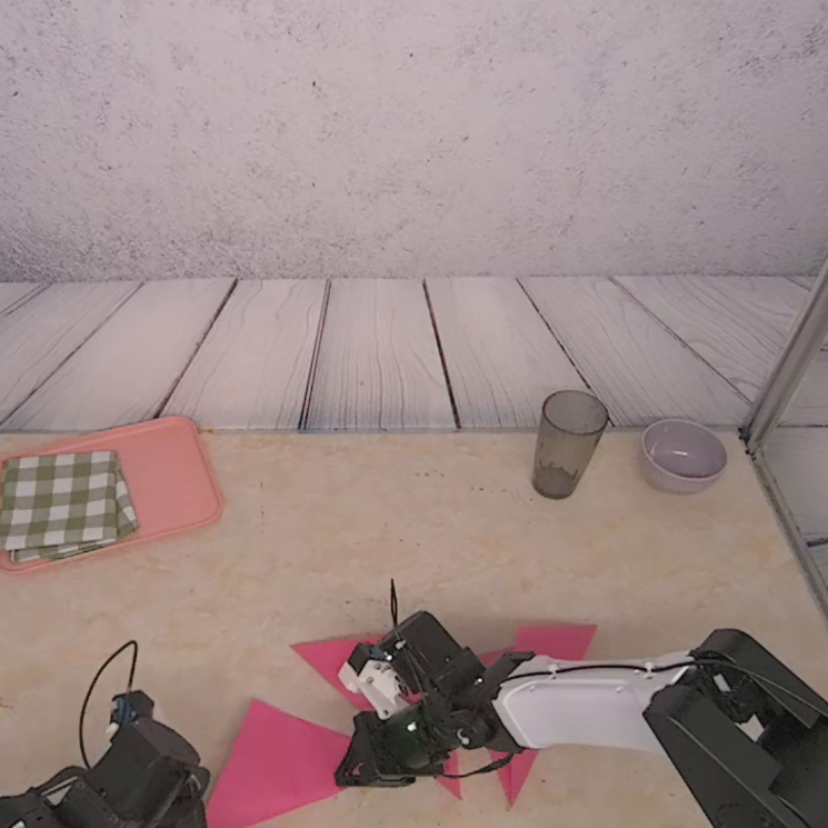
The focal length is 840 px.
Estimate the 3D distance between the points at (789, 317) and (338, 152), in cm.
64.7
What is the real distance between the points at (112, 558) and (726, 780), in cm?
79.3
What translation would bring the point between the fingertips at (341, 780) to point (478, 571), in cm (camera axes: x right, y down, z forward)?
18.2, -20.7, 18.2
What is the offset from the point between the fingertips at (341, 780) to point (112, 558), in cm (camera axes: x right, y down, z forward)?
-29.2, -22.4, 19.6
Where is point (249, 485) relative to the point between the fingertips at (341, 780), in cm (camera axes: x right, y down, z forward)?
-12.1, -32.0, 28.5
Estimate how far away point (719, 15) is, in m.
0.854
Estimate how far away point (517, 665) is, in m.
0.712
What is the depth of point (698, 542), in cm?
111.8
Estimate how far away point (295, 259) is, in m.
1.070
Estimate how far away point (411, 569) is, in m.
1.089
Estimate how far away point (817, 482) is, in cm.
118.2
